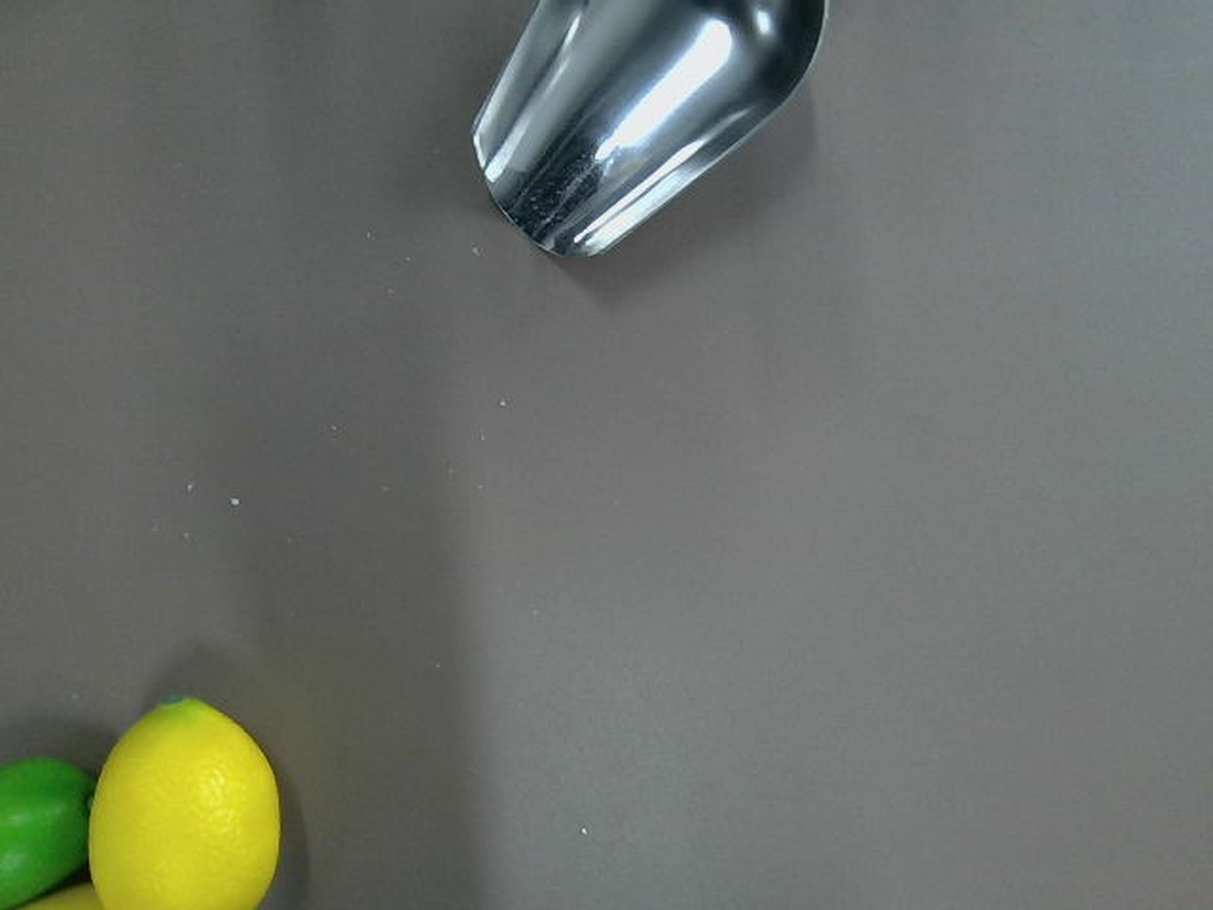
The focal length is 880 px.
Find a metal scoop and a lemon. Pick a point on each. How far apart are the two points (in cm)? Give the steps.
Metal scoop: at (620, 99), depth: about 32.8 cm
Lemon: at (182, 829), depth: about 31.0 cm
Difference across the image: about 30.8 cm
Depth difference = 32.8 - 31.0 = 1.8 cm
Distance = sqrt(difference across the image^2 + depth difference^2) = sqrt(30.8^2 + 1.8^2) = 30.9 cm
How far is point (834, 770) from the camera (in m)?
0.36
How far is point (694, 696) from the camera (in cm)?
36.2
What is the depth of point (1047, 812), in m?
0.36
